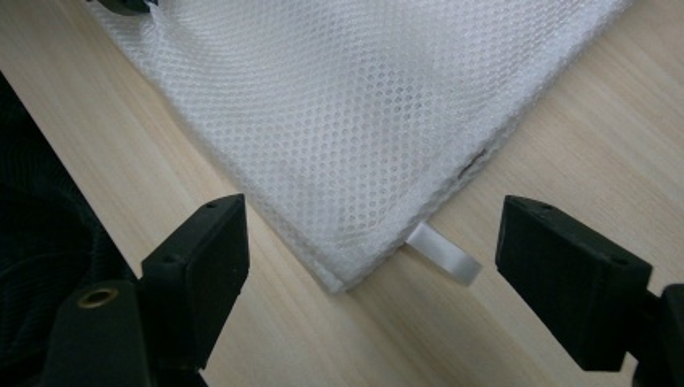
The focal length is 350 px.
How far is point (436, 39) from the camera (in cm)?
15.8
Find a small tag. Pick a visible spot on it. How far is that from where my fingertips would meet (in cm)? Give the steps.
Where the fingertips would meet: pixel (369, 213), depth: about 11.2 cm
Small tag: pixel (426, 239), depth: about 14.4 cm
Forward = object depth - fingertip depth = 14.4 - 11.2 = 3.2 cm
Right of the fingertips: about 2.6 cm
Down from the fingertips: about 1.3 cm
Straight-line distance = sqrt(forward^2 + right^2 + down^2) = sqrt(3.2^2 + 2.6^2 + 1.3^2) = 4.3 cm
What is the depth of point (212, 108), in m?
0.168
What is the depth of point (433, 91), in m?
0.153
